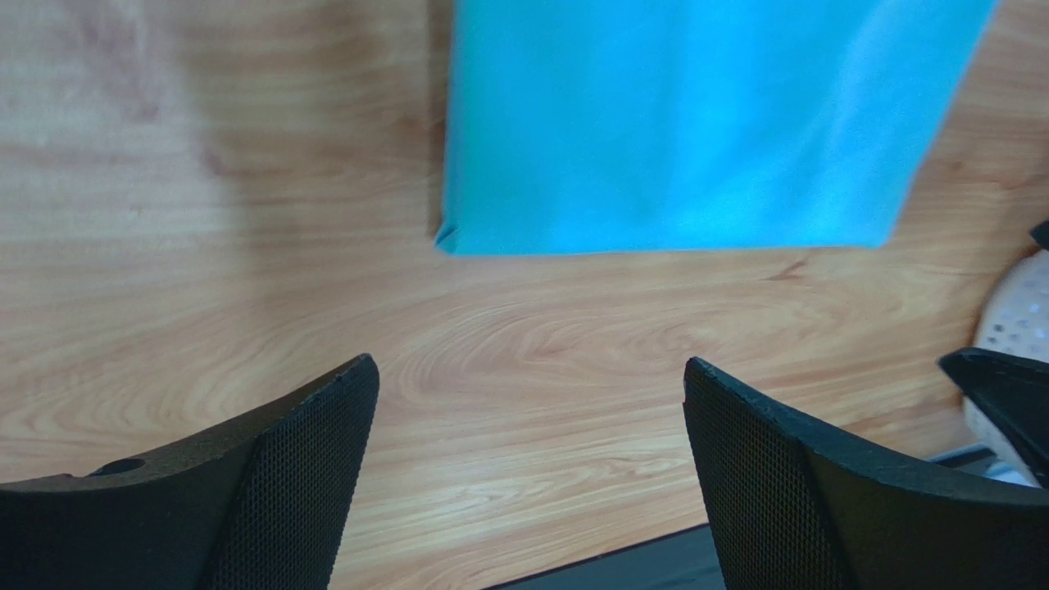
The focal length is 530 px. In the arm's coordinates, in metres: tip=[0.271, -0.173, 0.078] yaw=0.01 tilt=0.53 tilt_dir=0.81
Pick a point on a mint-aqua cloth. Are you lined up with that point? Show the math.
Mint-aqua cloth: pixel (672, 124)
Going straight down, the gripper lands at: (464, 269)
Error right in the image ≈ 0.068 m
Error up in the image ≈ 0.054 m
Image right, in the arm's axes = (cos(yaw), sin(yaw)) = (cos(0.01), sin(0.01)) = (1.000, 0.010)
Image up, in the arm's axes = (-sin(yaw), cos(yaw)) = (-0.010, 1.000)
Move = error right × image right + error up × image up = 0.068 × (1.000, 0.010) + 0.054 × (-0.010, 1.000) = (0.067, 0.055) m
New position = tip + move = (0.271, -0.173) + (0.067, 0.055) = (0.338, -0.118) m
Distance to move = √(0.067² + 0.055²) = 0.087 m
Lined up (within 0.02 m)? 0.087 ≥ 0.02, so no
